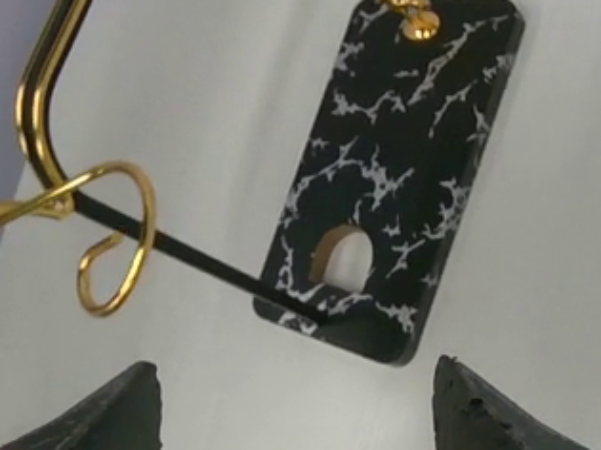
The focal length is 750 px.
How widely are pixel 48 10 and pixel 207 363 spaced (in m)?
0.536

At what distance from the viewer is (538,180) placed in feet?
1.591

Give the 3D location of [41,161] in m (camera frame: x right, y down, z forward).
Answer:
(-0.102, -0.025, 0.298)

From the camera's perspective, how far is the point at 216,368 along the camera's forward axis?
1.975 feet

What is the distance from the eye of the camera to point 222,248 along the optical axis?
0.635 meters

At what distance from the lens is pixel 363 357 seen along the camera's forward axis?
1.665 feet

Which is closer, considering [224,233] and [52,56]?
[52,56]

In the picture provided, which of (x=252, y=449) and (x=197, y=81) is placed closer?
(x=252, y=449)

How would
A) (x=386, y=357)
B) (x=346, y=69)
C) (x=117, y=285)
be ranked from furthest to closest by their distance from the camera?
1. (x=117, y=285)
2. (x=346, y=69)
3. (x=386, y=357)

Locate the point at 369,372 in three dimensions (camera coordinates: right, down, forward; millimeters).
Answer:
(48, 104, 518)

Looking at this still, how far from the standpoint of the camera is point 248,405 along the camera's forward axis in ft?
1.875

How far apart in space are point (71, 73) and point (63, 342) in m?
0.310

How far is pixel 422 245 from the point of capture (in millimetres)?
502

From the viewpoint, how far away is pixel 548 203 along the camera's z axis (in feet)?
1.562

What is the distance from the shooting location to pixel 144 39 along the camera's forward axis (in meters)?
0.787

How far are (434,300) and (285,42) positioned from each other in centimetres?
28.2

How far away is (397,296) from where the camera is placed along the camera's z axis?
19.74 inches

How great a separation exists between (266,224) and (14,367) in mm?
340

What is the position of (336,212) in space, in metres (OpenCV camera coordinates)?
(0.027, -0.008, 0.551)

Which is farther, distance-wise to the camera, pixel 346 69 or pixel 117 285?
pixel 117 285

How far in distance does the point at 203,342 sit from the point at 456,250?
0.766 feet

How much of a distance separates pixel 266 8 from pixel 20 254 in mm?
377

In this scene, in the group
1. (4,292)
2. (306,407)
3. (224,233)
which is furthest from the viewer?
(4,292)
